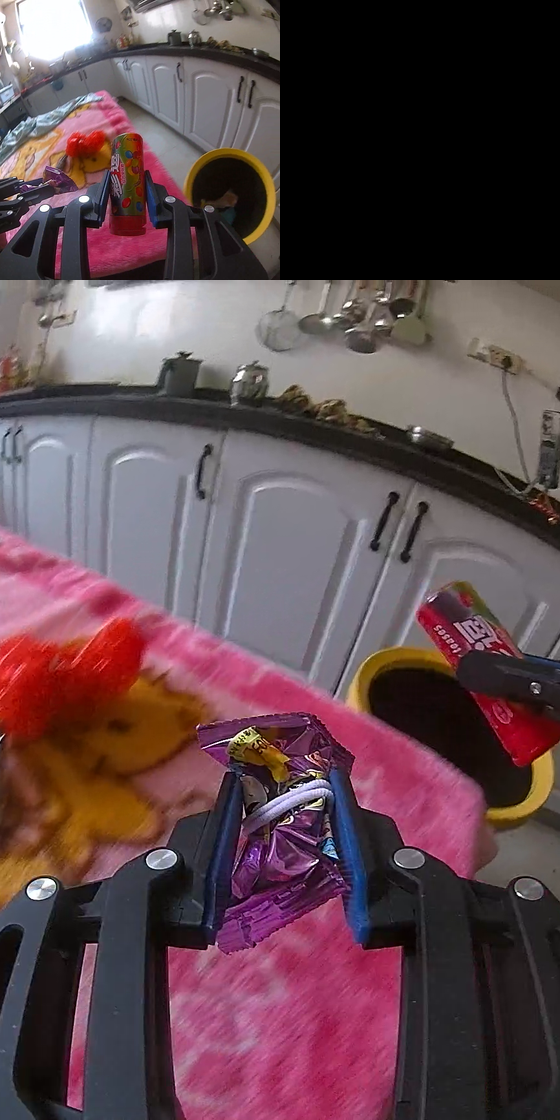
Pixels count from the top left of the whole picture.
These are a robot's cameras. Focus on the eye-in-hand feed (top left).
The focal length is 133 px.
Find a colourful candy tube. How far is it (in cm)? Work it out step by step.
Pixel: (127, 183)
Endpoints: (110, 184), (145, 184)
Size in pixels = 145 - 110 = 35 px
Actual size ~ 2.9 cm
Depth = focal length * actual size / size in pixels = 133 * 2.9 / 35 = 11.0 cm
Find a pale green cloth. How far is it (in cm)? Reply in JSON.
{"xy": [42, 125], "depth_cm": 52.3}
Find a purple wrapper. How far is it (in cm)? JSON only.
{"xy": [59, 179], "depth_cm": 15.4}
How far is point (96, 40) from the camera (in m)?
1.643
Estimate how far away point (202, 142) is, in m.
0.792
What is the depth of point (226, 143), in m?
0.588
